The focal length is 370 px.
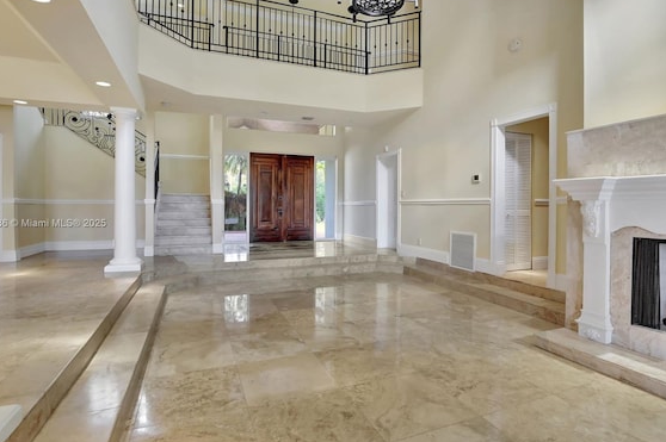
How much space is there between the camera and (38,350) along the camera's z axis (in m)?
2.34

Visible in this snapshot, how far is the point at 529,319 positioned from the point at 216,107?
5708 mm

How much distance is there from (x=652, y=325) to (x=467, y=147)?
3529 mm

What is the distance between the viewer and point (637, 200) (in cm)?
287

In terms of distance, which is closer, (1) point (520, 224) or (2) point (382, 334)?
(2) point (382, 334)

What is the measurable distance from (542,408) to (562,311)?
6.41 ft

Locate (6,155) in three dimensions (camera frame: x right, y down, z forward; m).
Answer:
(-5.07, -1.02, 5.74)

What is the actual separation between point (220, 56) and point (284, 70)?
3.36 feet

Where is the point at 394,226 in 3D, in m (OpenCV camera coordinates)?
(1.40, 0.14, 8.33)

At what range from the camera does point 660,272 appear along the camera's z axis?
9.44 feet

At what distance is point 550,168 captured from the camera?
4355 millimetres

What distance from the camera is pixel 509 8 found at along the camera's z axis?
501 cm

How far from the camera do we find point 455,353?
3101 mm

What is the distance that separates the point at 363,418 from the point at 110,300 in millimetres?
2807

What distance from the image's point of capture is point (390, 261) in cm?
692

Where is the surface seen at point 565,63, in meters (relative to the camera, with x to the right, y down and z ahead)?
(2.69, -1.82, 4.23)

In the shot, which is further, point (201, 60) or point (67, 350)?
point (201, 60)

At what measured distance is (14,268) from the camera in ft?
17.2

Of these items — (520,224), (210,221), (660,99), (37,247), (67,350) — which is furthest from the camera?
(210,221)

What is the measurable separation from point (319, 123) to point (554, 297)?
211 inches

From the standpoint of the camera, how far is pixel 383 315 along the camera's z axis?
4.15m

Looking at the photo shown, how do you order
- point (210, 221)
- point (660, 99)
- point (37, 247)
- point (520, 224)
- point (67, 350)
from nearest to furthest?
point (67, 350), point (660, 99), point (520, 224), point (37, 247), point (210, 221)
